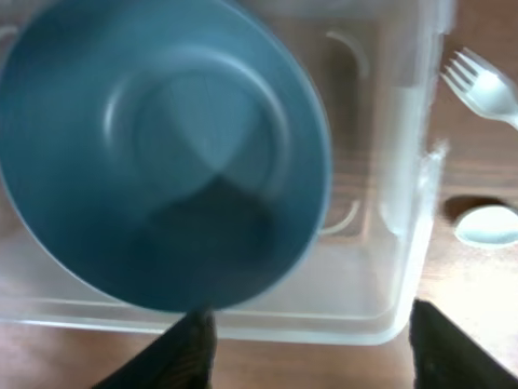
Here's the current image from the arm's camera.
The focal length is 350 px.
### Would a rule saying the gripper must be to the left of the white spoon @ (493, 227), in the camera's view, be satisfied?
yes

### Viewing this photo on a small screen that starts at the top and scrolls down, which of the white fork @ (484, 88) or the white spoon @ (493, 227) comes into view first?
the white fork

